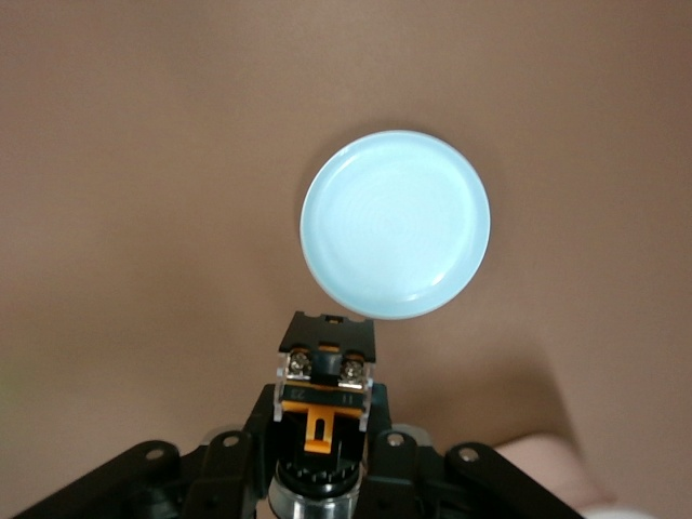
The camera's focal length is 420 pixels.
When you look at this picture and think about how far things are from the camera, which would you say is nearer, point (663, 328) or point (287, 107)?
Point (287, 107)
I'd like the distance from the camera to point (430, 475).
About 4.3 inches
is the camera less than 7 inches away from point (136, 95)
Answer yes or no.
No
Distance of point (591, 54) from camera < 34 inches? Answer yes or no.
Yes
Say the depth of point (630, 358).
About 18.6 inches
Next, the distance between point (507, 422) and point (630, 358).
About 6.2 inches
